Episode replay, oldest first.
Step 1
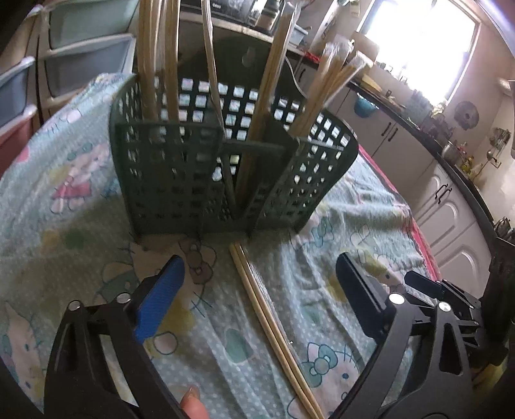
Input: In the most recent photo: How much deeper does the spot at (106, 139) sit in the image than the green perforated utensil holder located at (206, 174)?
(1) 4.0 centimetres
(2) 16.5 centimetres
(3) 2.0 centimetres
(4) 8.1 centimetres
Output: 4
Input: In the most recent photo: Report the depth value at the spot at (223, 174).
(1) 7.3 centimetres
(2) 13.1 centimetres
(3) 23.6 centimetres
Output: 2
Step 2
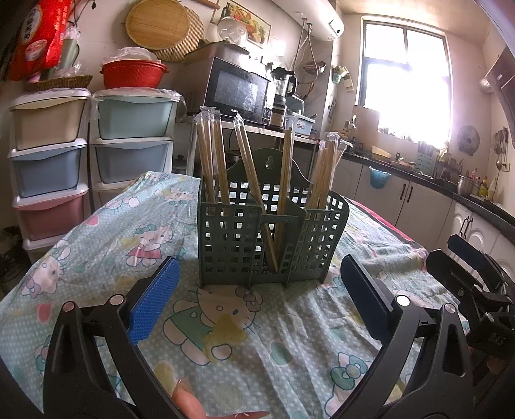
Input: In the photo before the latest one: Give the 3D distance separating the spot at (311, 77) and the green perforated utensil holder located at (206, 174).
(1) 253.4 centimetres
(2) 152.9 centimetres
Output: 2
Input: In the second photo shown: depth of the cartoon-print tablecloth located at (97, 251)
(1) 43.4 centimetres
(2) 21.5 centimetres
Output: 2
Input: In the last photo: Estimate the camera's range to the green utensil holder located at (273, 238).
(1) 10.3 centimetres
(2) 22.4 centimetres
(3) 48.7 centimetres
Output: 2
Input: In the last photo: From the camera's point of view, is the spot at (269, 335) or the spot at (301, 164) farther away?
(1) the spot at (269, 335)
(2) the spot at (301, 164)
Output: 2
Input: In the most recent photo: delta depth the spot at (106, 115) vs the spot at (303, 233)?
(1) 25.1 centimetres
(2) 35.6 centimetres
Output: 1
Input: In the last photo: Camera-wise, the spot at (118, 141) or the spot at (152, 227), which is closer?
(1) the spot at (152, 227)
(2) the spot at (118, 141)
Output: 1
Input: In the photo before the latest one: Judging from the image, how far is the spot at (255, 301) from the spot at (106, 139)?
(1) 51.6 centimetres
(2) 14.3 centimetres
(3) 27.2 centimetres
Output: 3
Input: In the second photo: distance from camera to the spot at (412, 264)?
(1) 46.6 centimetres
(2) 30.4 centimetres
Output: 2
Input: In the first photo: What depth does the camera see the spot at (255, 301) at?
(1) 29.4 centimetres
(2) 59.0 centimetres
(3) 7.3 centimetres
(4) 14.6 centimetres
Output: 4
